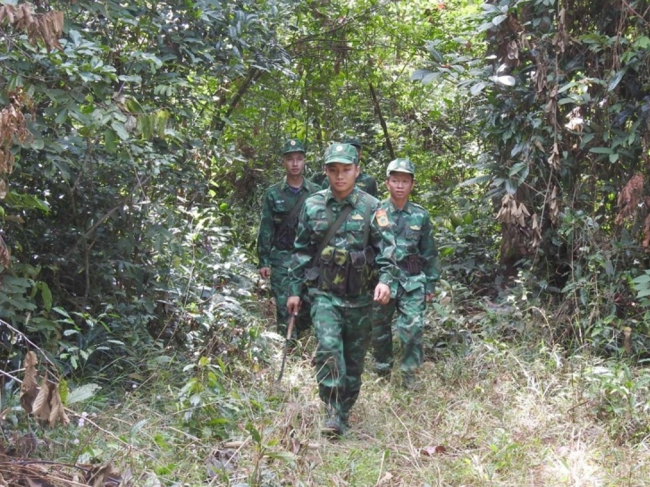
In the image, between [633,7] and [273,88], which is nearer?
[633,7]

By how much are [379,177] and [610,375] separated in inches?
260

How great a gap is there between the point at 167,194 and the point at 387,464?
129 inches

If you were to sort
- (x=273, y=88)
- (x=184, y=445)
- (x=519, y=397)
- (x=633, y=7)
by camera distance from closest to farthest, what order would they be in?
(x=184, y=445) < (x=519, y=397) < (x=633, y=7) < (x=273, y=88)

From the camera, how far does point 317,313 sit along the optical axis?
17.0ft

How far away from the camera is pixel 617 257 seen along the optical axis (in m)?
6.61

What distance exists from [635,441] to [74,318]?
3.82 meters

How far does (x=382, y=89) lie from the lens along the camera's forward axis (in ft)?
38.8

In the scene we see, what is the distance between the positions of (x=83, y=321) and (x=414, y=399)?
2.41m

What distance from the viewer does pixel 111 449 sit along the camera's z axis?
4.18m

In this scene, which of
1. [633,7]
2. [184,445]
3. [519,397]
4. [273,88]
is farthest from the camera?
[273,88]

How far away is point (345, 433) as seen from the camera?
5.13 metres

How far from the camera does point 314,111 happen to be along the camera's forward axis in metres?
11.3

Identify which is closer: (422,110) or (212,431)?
(212,431)

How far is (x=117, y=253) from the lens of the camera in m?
5.98

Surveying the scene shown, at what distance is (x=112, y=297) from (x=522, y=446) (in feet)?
10.2

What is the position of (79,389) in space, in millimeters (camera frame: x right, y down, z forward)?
(-1223, 726, 4086)

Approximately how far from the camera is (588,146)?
22.8 ft

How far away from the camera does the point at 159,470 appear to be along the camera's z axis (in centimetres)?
396

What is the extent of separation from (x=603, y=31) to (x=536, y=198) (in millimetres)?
1530

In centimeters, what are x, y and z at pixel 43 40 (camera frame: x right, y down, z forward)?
(-127, -92, 370)

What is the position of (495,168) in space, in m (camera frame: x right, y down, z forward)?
(1.54, -0.68, 7.35)

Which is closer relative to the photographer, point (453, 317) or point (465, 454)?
point (465, 454)
